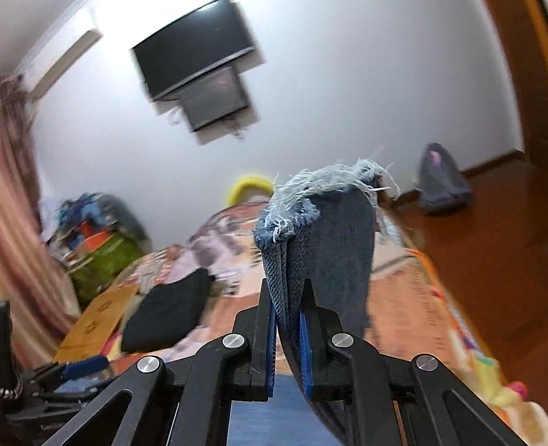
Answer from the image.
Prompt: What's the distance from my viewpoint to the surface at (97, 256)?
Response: 1526 mm

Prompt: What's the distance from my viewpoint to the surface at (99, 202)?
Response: 1634 mm

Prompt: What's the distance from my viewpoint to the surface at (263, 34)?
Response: 1356 mm

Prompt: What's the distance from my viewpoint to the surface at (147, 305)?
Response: 638 mm

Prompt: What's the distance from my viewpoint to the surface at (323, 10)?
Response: 1266 mm

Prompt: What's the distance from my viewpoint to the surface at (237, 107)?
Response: 1485 mm

